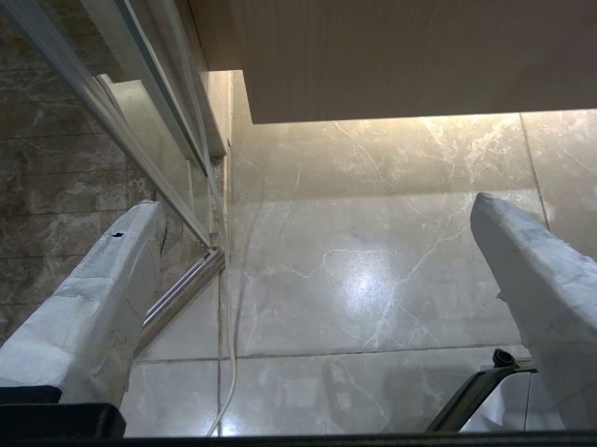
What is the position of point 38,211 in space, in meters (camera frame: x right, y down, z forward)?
(-0.406, -0.019, 0.620)

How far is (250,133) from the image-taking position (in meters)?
0.709

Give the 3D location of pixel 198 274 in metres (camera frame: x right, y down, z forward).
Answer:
(-0.147, 0.076, 0.590)

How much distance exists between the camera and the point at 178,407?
1.839 feet

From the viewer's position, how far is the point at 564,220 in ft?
2.230

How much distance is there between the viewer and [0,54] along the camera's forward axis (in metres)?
0.707

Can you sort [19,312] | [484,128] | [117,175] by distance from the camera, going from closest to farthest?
[19,312]
[117,175]
[484,128]

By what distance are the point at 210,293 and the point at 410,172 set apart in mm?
384

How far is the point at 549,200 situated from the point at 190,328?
0.614 m

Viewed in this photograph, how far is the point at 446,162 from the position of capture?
703 mm

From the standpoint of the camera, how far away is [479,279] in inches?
25.19

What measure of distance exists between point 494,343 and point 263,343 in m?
0.339

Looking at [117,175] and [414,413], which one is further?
[117,175]

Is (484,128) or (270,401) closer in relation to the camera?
(270,401)

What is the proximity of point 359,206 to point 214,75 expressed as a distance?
0.301m

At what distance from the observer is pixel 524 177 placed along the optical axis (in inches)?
27.57

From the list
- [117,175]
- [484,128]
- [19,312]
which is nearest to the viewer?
[19,312]

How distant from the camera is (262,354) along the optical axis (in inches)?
23.18

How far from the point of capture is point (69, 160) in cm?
65.1

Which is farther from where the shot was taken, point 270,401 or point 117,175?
point 117,175

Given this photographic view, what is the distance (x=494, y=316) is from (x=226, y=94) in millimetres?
544

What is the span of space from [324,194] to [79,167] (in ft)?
1.319

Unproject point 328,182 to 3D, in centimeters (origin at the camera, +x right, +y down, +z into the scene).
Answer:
(4.8, -6.7, 68.5)
